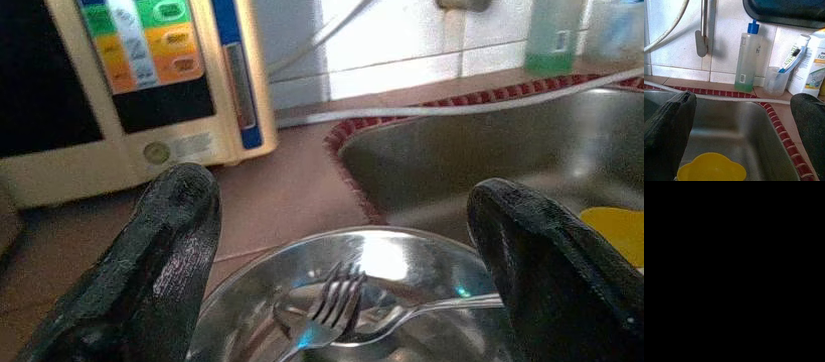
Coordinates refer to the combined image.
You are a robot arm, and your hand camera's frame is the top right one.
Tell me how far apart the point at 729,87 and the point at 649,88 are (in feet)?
0.797

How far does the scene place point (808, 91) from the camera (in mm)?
482

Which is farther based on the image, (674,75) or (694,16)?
(674,75)

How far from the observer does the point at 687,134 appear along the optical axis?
0.083 meters

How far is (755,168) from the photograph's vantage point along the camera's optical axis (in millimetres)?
398

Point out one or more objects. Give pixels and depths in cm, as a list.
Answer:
- toothbrush cup (775,80): 45.9 cm

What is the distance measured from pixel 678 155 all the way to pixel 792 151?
267 mm

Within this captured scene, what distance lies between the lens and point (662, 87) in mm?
428

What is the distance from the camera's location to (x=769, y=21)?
0.438 metres

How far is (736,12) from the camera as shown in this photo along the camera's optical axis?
0.445 meters

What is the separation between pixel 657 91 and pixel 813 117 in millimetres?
435

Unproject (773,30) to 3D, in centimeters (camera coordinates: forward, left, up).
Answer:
(47.4, -12.1, 19.1)

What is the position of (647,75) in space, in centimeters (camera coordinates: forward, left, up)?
(49.1, 28.8, 5.0)

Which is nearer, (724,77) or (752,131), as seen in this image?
(752,131)

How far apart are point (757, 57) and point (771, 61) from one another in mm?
87

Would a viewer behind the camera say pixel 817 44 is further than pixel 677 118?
Yes

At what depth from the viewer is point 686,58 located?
1.596 ft

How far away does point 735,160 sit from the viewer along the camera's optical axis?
43.2 cm
